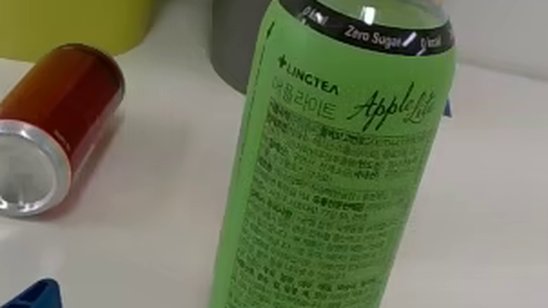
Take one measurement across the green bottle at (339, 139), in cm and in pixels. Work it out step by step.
Real size ~ 6.0 cm
Edges: (241, 115), (428, 161)
Size in pixels = sqrt((428 - 241)**2 + (161 - 115)**2) = 193 px
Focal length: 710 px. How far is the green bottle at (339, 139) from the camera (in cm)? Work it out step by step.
Distance from the camera = focal length * real size / size in pixels = 710 * 6.0 / 193 = 22.1 cm
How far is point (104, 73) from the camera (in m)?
0.401
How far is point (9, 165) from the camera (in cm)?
33.2
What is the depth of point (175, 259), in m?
0.346
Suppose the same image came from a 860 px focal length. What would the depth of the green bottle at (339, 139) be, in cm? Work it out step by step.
Distance from the camera = focal length * real size / size in pixels = 860 * 6.0 / 193 = 26.7 cm
